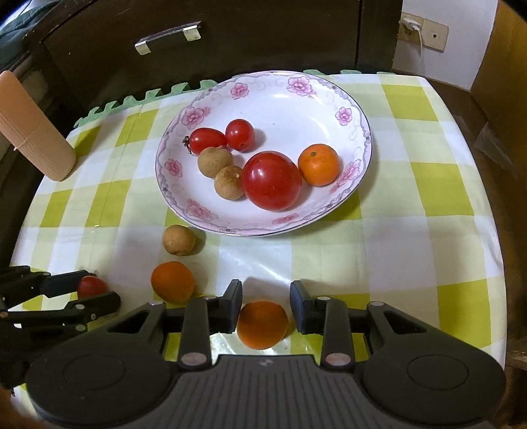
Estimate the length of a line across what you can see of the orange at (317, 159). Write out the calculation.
Real size ≈ 3.2 cm
Endpoints: (310, 145), (329, 183)
Size in pixels = √((329 − 310)² + (183 − 145)²) = 42 px
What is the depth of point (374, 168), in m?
0.199
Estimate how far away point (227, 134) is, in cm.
20.4
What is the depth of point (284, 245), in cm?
18.7
